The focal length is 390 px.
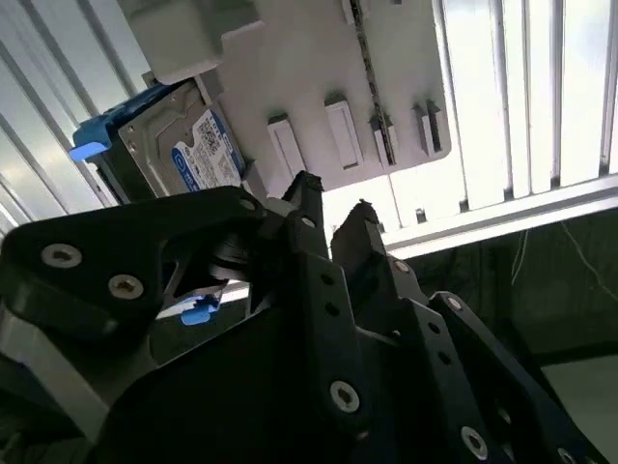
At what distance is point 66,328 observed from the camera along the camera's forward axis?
0.062 meters

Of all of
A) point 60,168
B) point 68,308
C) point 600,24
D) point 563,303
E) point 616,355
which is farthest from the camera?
point 616,355

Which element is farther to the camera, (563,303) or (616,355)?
(616,355)

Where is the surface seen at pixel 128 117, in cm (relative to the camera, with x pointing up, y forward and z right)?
(5.3, 17.8, -8.3)

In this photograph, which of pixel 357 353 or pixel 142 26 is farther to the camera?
pixel 142 26

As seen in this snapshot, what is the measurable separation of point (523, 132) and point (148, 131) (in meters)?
0.289

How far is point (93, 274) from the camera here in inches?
2.59

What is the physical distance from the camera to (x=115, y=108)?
0.184 meters

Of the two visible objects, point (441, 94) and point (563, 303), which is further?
point (563, 303)

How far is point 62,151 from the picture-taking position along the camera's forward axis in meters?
0.333

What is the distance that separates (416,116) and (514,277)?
134.9 centimetres

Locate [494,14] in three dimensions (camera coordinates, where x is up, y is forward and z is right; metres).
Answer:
(0.154, 0.270, 0.134)

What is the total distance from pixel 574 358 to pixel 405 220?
1783mm

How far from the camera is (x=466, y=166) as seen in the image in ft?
1.091

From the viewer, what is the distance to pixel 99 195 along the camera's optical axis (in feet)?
1.173

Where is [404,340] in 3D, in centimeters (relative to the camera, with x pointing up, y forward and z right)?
(-2.7, 9.2, 2.3)

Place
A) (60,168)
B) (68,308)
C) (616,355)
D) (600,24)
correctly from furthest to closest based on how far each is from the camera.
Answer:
(616,355) → (60,168) → (600,24) → (68,308)

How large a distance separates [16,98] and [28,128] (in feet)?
0.081

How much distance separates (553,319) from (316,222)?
1.783 metres

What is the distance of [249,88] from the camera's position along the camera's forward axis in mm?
293

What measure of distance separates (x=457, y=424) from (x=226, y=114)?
28.3 centimetres

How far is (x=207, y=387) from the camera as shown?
0.063 meters

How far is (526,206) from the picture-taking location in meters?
0.351
